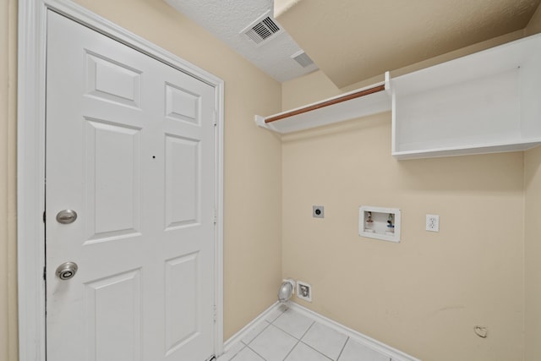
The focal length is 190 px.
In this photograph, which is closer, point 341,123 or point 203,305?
point 203,305

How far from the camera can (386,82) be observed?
1.16 m

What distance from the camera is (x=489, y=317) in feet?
3.75

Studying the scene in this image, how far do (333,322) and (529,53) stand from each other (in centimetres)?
220

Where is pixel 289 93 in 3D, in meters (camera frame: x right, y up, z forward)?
(0.21, 0.96, 2.08)

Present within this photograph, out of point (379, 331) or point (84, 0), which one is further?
point (379, 331)

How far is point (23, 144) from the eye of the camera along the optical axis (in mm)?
749

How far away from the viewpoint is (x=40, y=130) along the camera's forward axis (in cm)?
79

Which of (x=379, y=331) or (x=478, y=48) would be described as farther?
(x=379, y=331)

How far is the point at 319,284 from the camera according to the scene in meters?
1.82

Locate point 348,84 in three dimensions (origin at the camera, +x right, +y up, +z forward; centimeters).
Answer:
(69, 85, 165)

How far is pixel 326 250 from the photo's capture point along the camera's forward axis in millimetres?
1790

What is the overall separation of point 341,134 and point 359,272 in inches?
47.9

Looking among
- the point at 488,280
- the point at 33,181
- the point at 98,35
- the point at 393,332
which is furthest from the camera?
the point at 393,332

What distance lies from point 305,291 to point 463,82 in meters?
2.07

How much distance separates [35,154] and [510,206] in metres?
2.40

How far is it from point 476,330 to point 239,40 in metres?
2.58

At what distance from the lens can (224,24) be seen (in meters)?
1.34

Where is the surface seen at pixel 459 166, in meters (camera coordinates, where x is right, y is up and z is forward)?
(1.22, 0.09, 1.22)

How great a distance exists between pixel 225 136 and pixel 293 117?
2.12 feet

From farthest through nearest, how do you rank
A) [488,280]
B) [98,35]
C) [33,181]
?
1. [488,280]
2. [98,35]
3. [33,181]

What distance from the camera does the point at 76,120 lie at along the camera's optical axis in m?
0.87

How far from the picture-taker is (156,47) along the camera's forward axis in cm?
112
